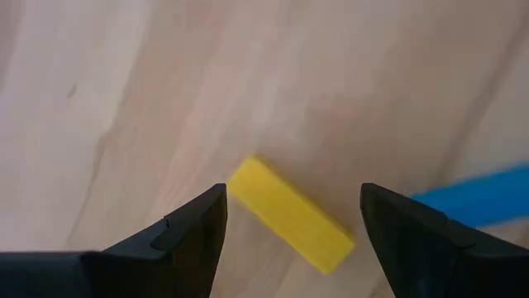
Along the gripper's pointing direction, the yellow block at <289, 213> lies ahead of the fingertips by 2.5 cm.
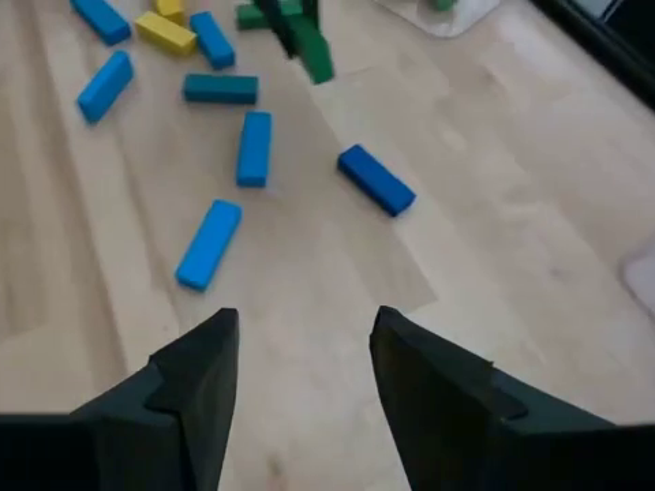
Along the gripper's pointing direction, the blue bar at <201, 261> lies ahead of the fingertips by 22.2 cm.
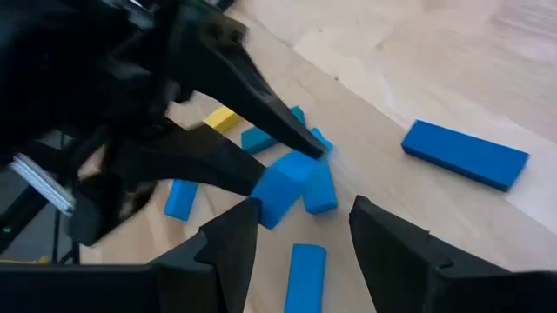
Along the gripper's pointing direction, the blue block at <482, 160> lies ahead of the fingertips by 7.4 cm.
